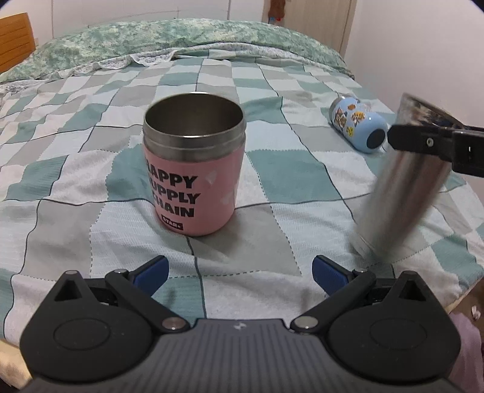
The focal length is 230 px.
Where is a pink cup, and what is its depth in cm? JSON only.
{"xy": [193, 170], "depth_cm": 14.6}
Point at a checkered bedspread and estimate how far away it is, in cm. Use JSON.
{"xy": [91, 170], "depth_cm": 24.3}
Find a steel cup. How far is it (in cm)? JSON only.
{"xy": [400, 193], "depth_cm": 13.0}
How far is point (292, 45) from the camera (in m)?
0.773
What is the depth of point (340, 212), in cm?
25.2
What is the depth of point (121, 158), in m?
0.252
